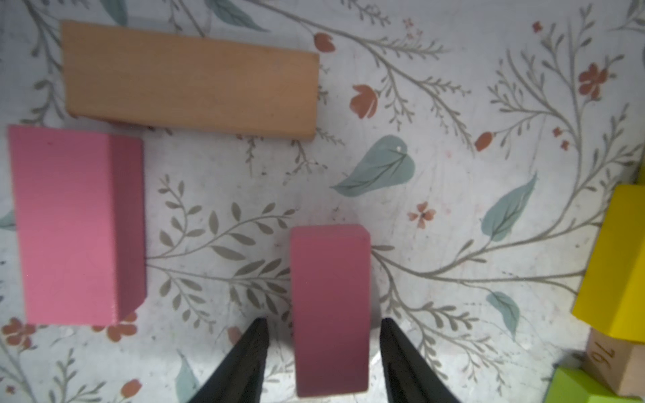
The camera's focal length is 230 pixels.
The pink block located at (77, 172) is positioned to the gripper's left.
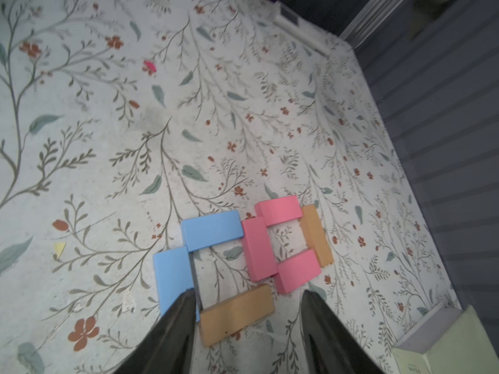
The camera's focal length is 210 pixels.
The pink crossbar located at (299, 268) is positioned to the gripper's right.
